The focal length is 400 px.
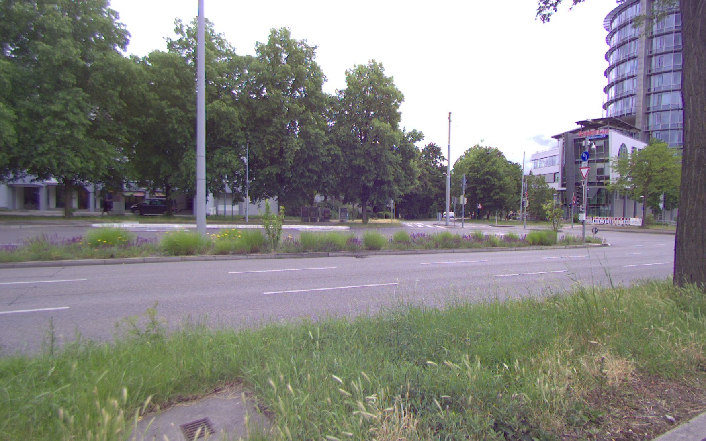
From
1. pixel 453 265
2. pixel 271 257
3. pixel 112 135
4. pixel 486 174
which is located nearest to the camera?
pixel 453 265

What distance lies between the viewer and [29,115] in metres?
23.7

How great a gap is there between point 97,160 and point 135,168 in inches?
150

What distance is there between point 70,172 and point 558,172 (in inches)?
2777

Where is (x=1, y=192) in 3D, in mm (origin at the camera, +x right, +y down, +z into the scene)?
(-39633, -3105, 46025)

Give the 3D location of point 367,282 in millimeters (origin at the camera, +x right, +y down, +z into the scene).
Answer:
(305, 1270, 8363)

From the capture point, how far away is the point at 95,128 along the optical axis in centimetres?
2633

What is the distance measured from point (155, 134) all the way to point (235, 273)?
24441mm

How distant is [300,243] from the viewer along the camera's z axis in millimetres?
14961

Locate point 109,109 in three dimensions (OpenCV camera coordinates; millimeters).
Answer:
(-15555, -6869, 25826)

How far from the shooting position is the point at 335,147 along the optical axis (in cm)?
3292

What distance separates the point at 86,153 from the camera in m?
25.2

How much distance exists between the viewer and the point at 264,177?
106 ft

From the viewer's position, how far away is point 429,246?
668 inches

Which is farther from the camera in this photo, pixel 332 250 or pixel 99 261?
pixel 332 250

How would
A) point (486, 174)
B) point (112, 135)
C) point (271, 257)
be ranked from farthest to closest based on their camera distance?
point (486, 174) → point (112, 135) → point (271, 257)

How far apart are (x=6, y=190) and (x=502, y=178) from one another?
63.6m

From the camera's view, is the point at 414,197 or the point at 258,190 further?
the point at 414,197

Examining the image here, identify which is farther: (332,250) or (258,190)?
(258,190)

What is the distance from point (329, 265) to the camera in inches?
437

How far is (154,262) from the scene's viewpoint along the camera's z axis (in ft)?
37.7

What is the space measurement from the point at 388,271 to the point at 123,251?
7994mm

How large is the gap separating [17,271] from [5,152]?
59.7ft
